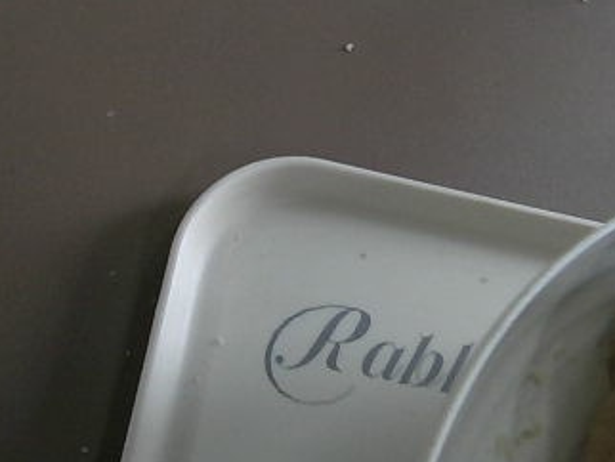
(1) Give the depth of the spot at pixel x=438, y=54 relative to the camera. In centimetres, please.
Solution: 29 cm
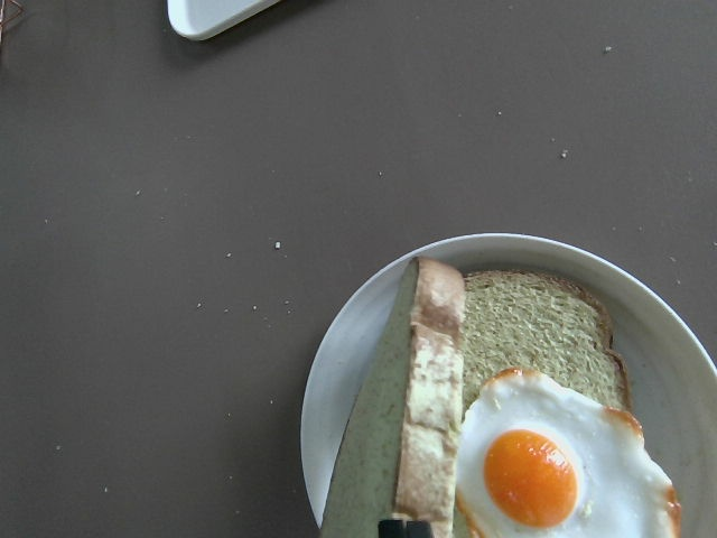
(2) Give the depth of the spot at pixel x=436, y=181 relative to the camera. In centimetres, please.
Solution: 30 cm
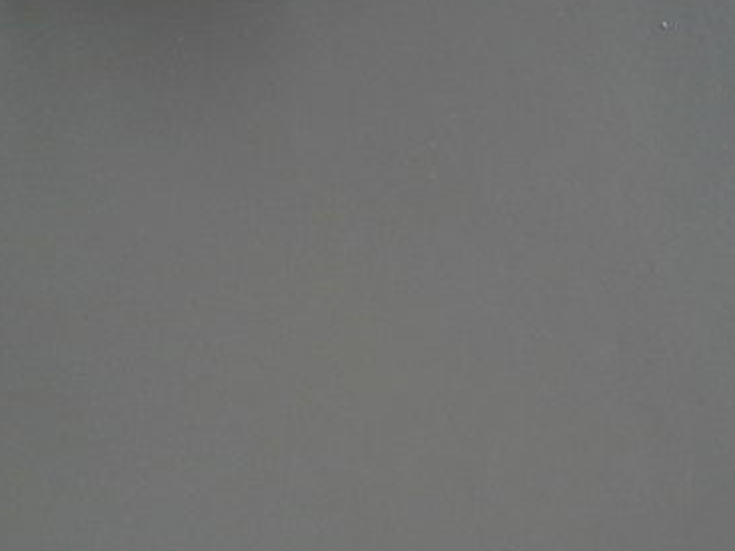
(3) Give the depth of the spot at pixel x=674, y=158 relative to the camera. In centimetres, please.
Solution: 32 cm
